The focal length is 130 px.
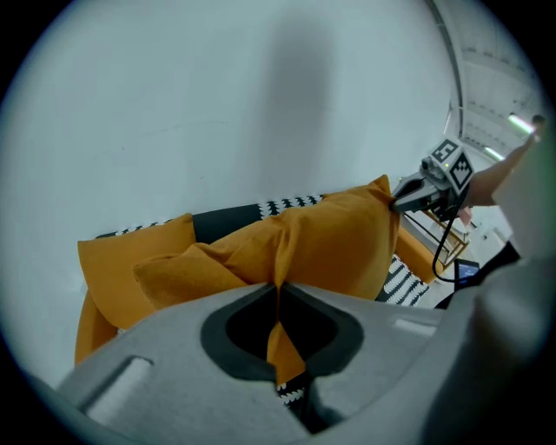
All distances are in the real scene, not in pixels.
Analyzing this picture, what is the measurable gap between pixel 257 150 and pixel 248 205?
8.10 inches

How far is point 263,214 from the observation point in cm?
49.7

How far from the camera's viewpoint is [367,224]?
0.523 ft

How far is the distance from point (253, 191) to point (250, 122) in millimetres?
238

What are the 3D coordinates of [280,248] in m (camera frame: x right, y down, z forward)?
(0.002, 0.024, 0.119)

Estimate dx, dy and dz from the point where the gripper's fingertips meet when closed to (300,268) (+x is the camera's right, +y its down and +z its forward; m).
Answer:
(0.013, -0.007, 0.014)

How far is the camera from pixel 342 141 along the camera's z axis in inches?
19.45

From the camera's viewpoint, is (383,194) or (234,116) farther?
(234,116)

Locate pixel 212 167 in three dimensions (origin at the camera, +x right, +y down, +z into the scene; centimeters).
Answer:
(-21.2, -17.5, 37.8)

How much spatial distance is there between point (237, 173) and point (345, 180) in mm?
541

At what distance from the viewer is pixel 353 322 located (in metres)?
0.048

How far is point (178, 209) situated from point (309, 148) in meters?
0.539

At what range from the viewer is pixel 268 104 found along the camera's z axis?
0.324 metres

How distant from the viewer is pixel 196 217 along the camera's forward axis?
428 millimetres

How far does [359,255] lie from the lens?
151 millimetres

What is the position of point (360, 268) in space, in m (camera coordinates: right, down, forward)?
(0.108, 0.061, 0.152)

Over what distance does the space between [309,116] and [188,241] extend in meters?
0.573

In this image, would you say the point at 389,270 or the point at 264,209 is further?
the point at 389,270

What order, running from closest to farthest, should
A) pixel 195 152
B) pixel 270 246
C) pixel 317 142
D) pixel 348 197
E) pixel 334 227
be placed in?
1. pixel 270 246
2. pixel 334 227
3. pixel 348 197
4. pixel 195 152
5. pixel 317 142

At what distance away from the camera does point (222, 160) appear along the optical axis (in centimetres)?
37.9

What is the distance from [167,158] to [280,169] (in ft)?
1.256

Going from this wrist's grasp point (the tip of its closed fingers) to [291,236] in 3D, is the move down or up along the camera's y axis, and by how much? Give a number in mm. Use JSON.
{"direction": "up", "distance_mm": 39}

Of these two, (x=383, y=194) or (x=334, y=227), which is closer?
(x=334, y=227)

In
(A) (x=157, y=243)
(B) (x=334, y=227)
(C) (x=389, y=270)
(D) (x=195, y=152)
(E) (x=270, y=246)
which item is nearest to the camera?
(E) (x=270, y=246)

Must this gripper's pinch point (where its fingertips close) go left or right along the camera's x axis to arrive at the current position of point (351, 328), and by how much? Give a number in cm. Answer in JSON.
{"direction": "right", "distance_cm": 2.6}

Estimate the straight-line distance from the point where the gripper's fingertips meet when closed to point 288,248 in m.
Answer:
0.030

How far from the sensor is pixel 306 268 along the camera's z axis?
125mm
